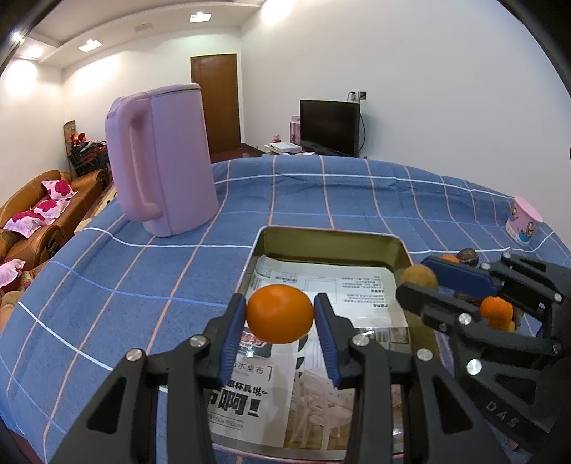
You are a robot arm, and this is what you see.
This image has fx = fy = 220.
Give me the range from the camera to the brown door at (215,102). about 3.341 m
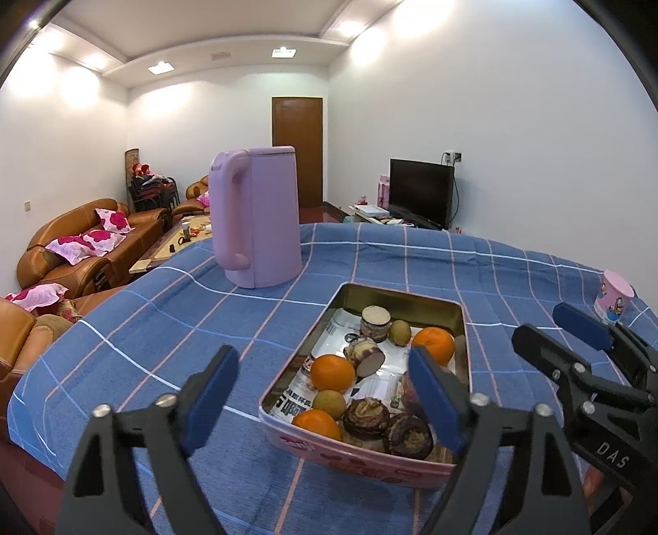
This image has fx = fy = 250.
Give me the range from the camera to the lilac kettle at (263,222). about 0.350 m
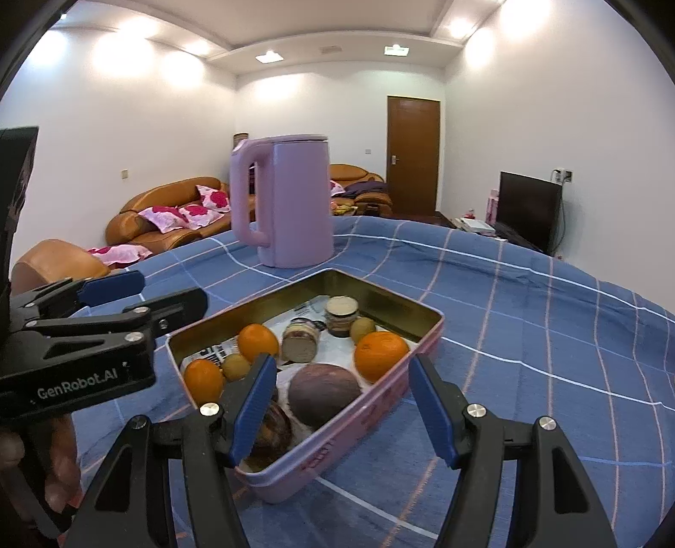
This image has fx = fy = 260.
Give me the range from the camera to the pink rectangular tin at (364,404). about 0.140 m
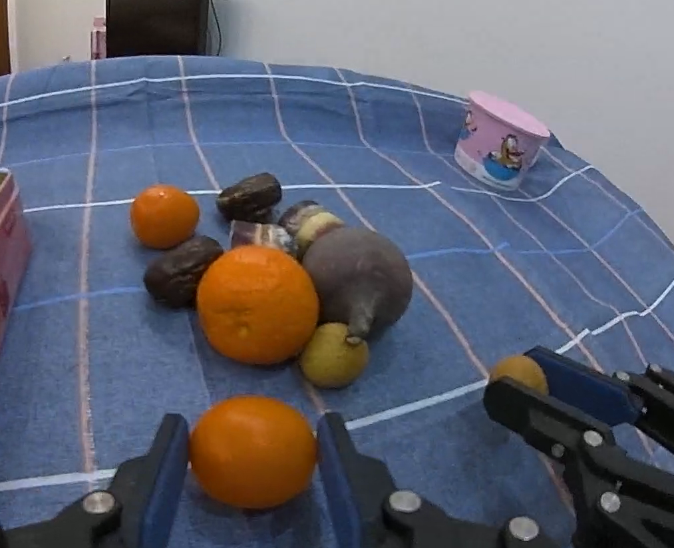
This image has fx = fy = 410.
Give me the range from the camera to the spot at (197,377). about 0.145 m
